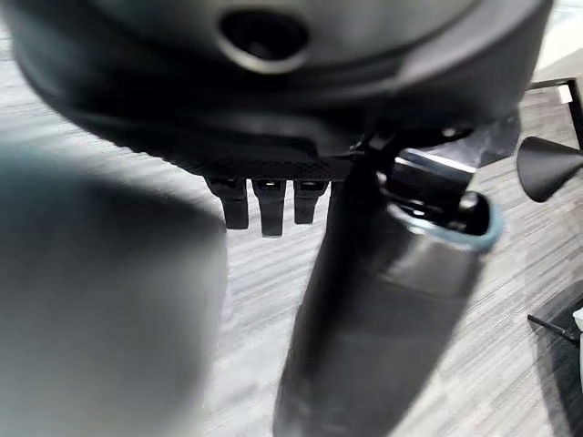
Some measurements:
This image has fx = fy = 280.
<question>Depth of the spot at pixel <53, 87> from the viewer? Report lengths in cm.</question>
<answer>Approximately 5.4cm</answer>
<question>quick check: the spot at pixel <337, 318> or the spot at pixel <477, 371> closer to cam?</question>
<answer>The spot at pixel <337, 318></answer>
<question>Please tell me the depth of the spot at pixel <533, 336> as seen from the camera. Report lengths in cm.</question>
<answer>Approximately 95.9cm</answer>
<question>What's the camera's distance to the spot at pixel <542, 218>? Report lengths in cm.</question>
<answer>Approximately 97.7cm</answer>
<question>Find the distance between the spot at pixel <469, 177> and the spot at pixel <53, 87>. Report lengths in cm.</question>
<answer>Approximately 9.0cm</answer>
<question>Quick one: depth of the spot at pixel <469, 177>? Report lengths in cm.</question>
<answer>Approximately 6.5cm</answer>
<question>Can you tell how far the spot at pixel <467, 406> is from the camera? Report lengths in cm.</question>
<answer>Approximately 85.1cm</answer>
